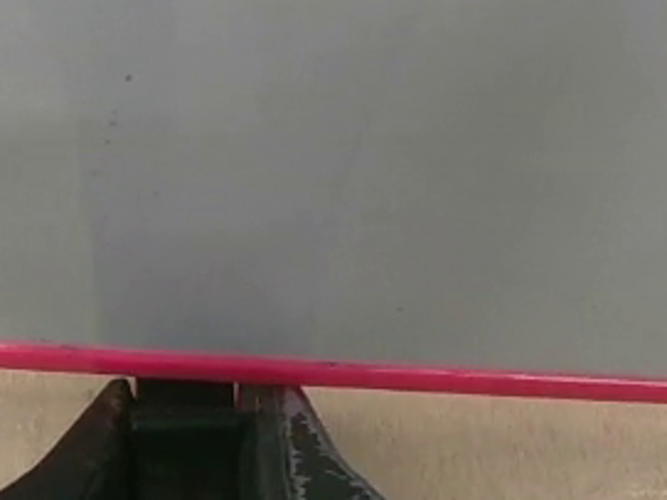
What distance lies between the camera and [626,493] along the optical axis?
0.16 m

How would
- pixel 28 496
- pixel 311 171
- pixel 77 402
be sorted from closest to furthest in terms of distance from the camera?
pixel 28 496 → pixel 311 171 → pixel 77 402

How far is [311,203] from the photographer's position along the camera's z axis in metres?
0.12

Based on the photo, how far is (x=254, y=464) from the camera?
0.368 feet

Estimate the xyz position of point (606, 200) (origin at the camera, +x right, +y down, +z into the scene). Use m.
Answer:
(0.032, -0.006, 0.127)

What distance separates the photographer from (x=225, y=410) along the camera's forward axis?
13.3 cm

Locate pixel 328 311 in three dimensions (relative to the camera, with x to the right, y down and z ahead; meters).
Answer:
(-0.001, 0.008, 0.134)

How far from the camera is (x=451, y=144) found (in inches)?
4.78

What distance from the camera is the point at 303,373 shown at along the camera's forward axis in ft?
0.46

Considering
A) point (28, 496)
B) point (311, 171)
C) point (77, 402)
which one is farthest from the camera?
point (77, 402)

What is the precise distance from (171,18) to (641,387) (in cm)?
8.0

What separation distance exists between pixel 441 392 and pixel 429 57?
5.0 cm

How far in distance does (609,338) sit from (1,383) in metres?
0.09

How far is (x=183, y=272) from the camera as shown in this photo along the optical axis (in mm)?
129

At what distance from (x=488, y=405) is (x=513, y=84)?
61mm

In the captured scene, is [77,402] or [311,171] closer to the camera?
[311,171]

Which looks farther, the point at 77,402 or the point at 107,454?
the point at 77,402

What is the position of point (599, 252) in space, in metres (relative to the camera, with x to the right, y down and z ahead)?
(0.032, 0.000, 0.131)

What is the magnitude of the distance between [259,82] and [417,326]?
4.0 centimetres

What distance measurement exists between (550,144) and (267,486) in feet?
0.17

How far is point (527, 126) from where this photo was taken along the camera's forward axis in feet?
0.40

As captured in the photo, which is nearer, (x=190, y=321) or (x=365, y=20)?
(x=365, y=20)

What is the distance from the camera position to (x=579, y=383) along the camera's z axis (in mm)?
144
